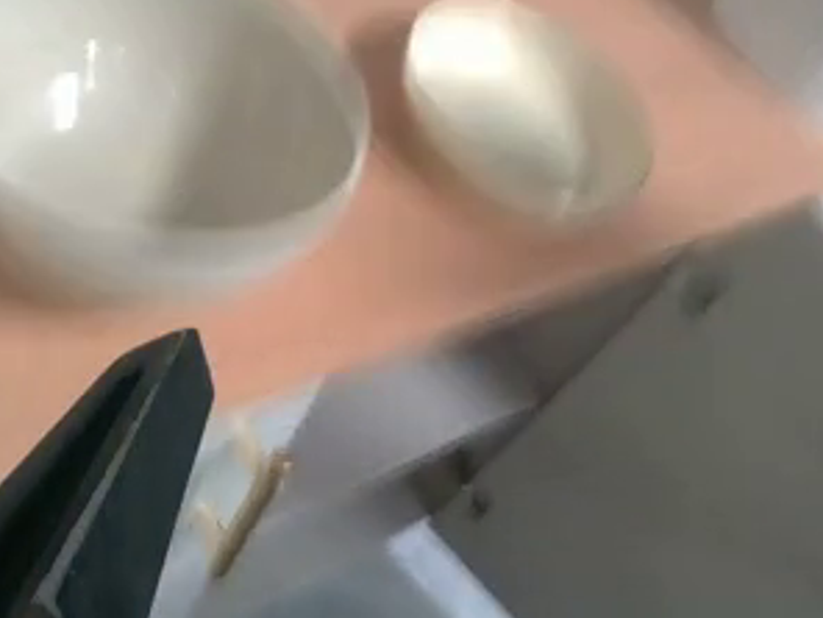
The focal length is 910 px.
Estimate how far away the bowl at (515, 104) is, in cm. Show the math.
True span ≈ 13.3 cm
Edge pixels: (412, 27), (635, 194)
Apparent span = √((635 − 412)² + (194 − 27)²) = 279 px
Depth = focal length × true span ÷ apparent span = 910 × 13.3 ÷ 279 = 43.4 cm
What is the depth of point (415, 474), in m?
1.03
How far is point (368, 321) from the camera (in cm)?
33.2
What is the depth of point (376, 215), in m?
0.37
